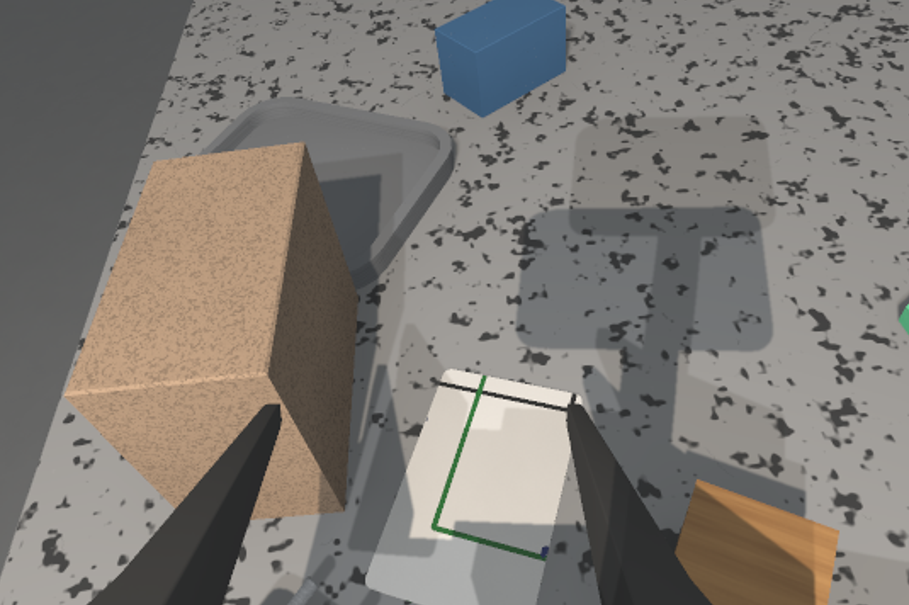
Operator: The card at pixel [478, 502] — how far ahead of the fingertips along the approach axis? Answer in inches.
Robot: approx. 1.6 in
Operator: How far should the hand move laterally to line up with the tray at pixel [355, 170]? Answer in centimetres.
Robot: left: 4.5 cm
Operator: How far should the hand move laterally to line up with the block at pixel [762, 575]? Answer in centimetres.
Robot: right: 8.6 cm
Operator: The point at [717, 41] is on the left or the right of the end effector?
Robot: right
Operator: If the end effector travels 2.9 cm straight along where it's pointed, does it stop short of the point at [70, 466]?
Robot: yes
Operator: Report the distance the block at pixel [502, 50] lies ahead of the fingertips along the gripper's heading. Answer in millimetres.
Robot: approx. 232 mm
